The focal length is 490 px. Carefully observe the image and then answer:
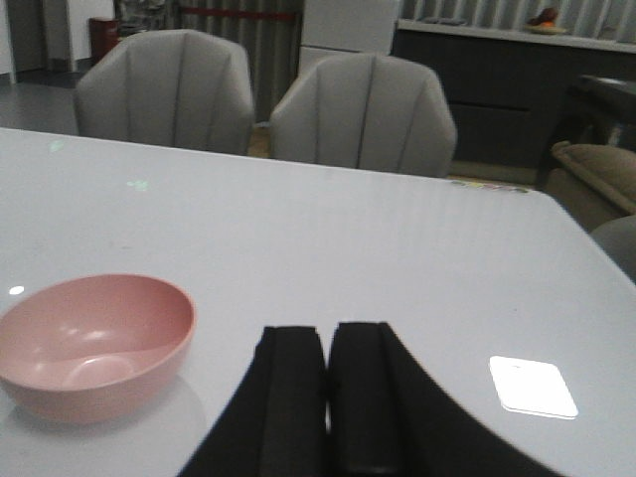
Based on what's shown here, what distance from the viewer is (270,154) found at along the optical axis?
1254 mm

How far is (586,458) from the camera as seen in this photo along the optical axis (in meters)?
0.35

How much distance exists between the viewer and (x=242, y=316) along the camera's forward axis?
0.47 meters

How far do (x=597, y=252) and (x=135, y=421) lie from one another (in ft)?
2.02

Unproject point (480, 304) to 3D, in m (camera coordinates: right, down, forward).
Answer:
(0.177, 0.083, 0.526)

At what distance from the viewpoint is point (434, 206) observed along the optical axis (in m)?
0.78

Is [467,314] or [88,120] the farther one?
[88,120]

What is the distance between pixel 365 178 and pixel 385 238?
0.24 meters

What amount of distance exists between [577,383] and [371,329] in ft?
1.30

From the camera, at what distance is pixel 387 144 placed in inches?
50.68

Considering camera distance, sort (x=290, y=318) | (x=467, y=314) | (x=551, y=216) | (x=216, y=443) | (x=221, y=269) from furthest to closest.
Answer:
(x=551, y=216), (x=221, y=269), (x=467, y=314), (x=290, y=318), (x=216, y=443)

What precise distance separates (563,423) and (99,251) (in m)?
0.48

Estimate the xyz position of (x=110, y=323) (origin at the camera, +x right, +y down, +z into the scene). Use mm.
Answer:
(-165, 78, 398)

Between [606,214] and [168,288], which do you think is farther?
[606,214]

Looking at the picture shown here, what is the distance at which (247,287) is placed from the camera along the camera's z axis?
1.683 ft

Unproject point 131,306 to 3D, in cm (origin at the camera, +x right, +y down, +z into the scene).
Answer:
(-15.0, 6.5, 40.3)

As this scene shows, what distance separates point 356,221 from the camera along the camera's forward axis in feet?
2.29

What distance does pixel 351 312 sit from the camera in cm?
48.9

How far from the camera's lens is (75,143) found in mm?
897

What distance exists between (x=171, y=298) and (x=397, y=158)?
97.5cm

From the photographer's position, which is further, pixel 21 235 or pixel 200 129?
pixel 200 129

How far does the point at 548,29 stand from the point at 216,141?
241.3 cm

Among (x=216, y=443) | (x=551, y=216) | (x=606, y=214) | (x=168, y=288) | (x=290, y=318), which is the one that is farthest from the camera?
(x=606, y=214)
